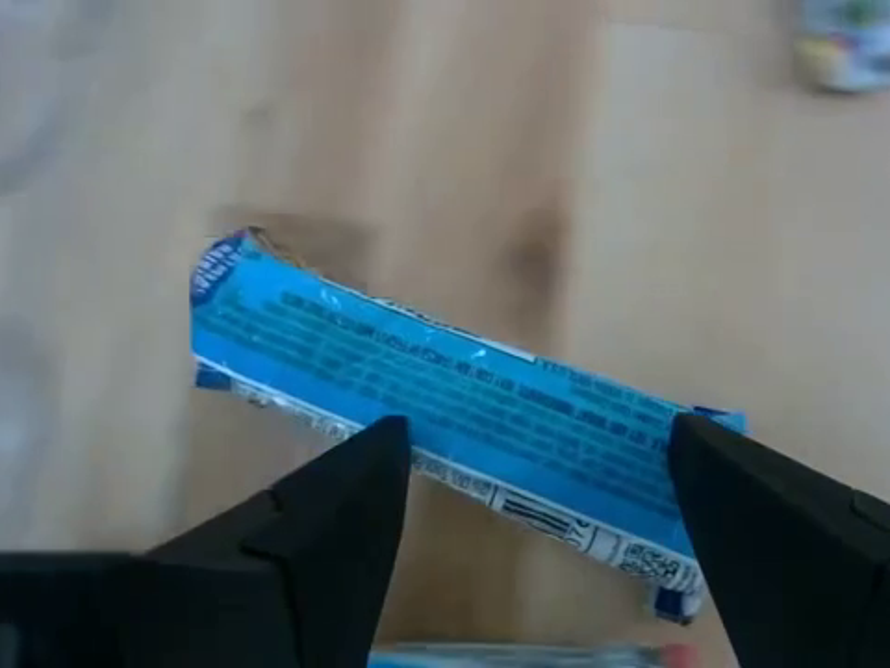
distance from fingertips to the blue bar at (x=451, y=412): 0.02 m
